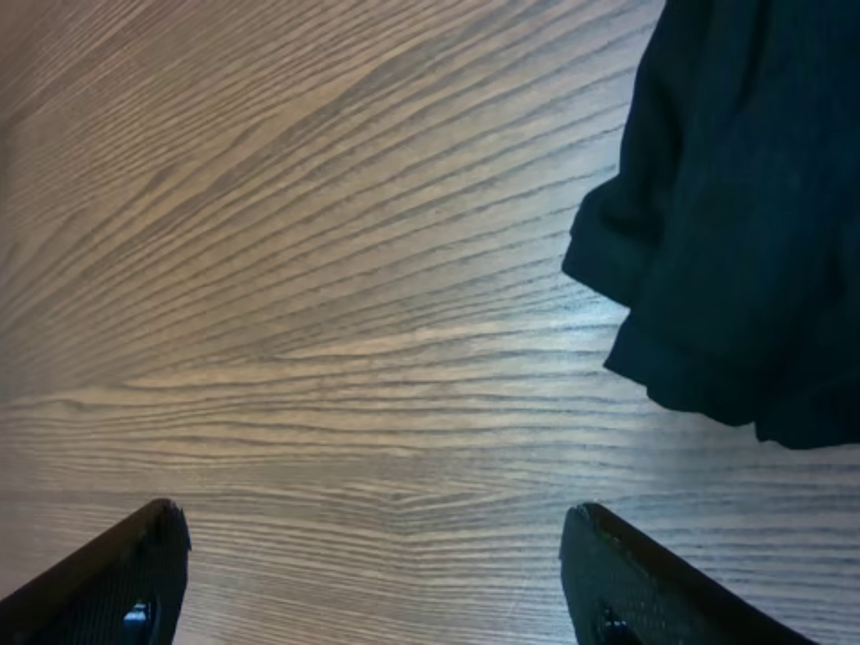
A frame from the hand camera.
Which direction, left or right, aligns the end effector with the black garment near column 762, row 233? right
Measure how far the black garment near column 762, row 233 sits above or below the gripper's centerline in the wrist view. In meters, please. 0.026 meters up
Robot, how far forward along the gripper's pointing direction is the black garment near column 762, row 233 from your fingertips, in meters? approximately 0.087 meters
